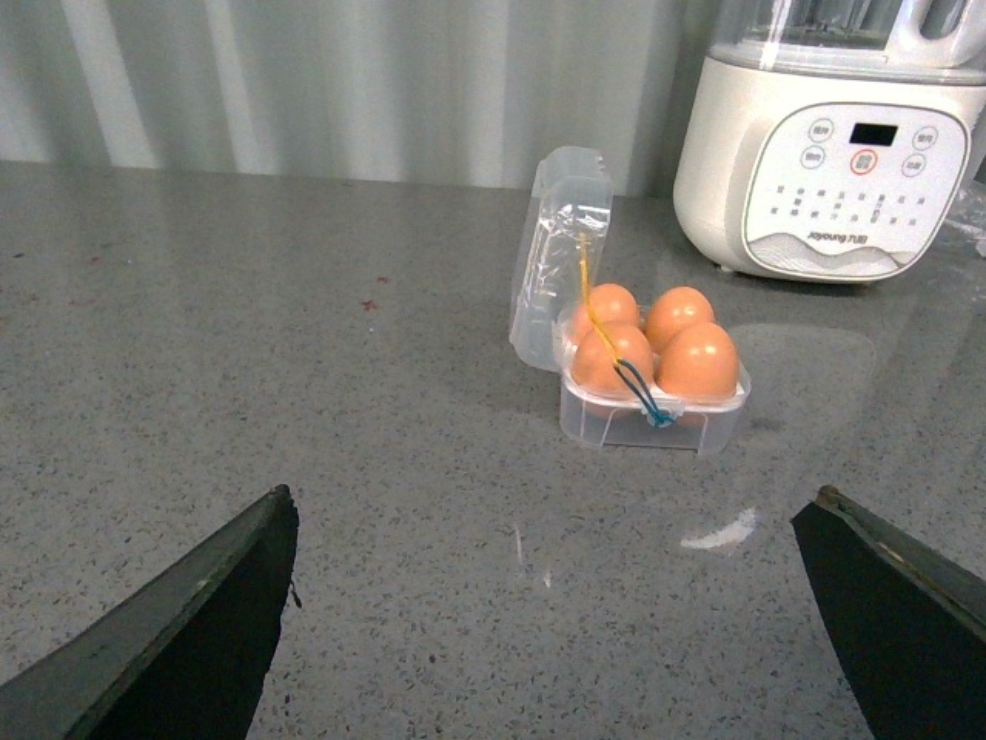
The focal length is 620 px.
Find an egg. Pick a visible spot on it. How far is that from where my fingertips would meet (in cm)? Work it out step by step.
Where the fingertips would meet: pixel (545, 509), depth ~ 10.2 cm
Egg: pixel (700, 358), depth ~ 31.2 cm
Ahead = object depth - fingertip depth = 31.2 - 10.2 = 21.0 cm
Right of the fingertips ~ 9.7 cm
Down from the fingertips ~ -3.2 cm
Distance = sqrt(ahead**2 + right**2 + down**2) = sqrt(21.0**2 + 9.7**2 + (-3.2)**2) = 23.4 cm
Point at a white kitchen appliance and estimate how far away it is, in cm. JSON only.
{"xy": [834, 142], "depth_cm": 44.4}
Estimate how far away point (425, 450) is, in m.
0.320
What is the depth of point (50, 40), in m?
0.691
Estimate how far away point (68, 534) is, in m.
0.263
